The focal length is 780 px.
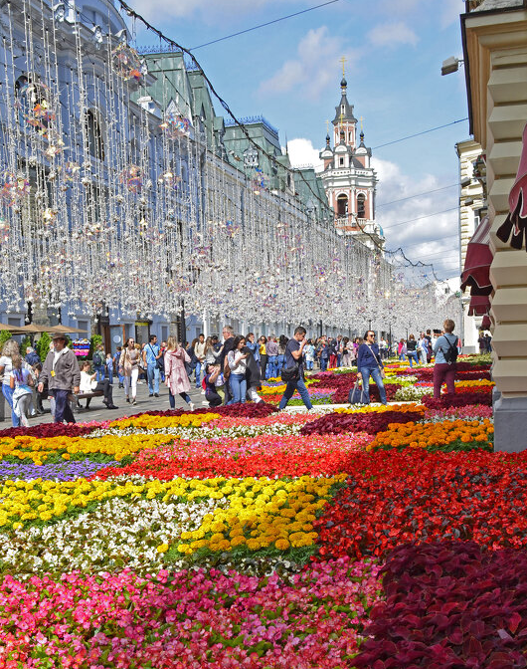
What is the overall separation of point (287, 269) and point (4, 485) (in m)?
25.5

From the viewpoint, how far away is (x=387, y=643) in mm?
3314

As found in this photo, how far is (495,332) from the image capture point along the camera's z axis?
9.38m

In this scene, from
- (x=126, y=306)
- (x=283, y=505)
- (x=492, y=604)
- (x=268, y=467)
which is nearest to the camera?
(x=492, y=604)

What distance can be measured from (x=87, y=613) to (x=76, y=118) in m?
30.6

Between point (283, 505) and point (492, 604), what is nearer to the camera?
point (492, 604)

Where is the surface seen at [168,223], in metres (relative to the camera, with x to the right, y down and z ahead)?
(-2.48, -2.90, 20.32)

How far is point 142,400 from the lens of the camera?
85.3 feet

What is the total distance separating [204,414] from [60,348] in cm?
301

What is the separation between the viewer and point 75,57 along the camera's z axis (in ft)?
103

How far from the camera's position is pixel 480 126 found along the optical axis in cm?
1233

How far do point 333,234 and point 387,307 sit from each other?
19012mm

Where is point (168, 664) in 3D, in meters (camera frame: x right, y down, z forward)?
(-0.47, 1.62, 3.81)

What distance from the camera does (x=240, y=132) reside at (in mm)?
53847

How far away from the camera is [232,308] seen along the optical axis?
3883 centimetres

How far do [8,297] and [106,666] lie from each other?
2587cm

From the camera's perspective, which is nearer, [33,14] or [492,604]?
[492,604]

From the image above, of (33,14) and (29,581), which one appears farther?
(33,14)

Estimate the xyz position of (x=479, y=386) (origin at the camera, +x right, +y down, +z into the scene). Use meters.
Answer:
(5.24, 1.27, 19.02)

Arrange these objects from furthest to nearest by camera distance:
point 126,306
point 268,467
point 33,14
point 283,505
point 126,306 > point 33,14 > point 268,467 > point 283,505

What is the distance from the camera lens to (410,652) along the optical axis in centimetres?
318

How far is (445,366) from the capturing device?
15937 millimetres

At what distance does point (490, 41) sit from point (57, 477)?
706 cm
